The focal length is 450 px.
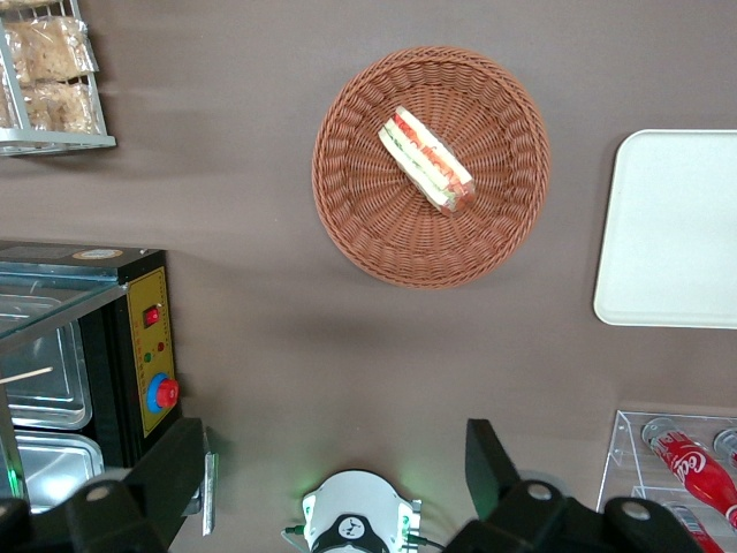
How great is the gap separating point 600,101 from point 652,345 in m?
0.354

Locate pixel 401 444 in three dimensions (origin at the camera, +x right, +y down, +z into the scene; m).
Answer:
(0.049, 0.264, 0.730)

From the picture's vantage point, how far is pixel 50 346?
609 mm

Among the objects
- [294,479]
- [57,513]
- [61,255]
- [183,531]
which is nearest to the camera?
[57,513]

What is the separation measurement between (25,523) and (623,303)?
2.265ft

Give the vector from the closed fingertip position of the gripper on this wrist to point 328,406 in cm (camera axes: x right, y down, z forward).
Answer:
(-5.7, 14.7, 55.7)

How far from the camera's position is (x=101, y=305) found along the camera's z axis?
52.3 centimetres

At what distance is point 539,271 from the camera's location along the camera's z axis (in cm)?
63.3

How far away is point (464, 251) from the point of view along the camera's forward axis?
610 millimetres

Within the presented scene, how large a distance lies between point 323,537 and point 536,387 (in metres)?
0.383

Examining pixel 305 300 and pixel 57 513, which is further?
pixel 305 300

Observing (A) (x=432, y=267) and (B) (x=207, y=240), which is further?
(B) (x=207, y=240)

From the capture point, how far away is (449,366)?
0.685m

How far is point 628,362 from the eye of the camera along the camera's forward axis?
66.1 cm

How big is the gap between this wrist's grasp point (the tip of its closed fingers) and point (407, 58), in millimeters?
478

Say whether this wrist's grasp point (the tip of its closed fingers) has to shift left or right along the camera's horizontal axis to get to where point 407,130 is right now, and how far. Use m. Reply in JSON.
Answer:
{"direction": "right", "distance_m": 0.055}

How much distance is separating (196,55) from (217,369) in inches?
18.05

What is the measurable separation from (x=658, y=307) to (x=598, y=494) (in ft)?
1.082

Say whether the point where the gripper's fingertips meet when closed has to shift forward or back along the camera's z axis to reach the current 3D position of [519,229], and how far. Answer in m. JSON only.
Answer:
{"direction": "forward", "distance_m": 0.402}

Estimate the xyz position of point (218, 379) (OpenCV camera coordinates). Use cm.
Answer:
(-24.8, 15.7, 72.1)

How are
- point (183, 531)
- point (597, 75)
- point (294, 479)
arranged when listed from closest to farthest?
point (597, 75)
point (294, 479)
point (183, 531)

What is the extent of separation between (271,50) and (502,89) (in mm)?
300

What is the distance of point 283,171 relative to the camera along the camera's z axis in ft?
2.039

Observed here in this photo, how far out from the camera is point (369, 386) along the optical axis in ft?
2.312

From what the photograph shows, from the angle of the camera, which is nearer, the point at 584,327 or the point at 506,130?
the point at 506,130

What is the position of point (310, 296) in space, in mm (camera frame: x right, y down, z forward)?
(-92, 21, 670)

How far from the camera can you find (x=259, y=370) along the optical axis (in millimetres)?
711
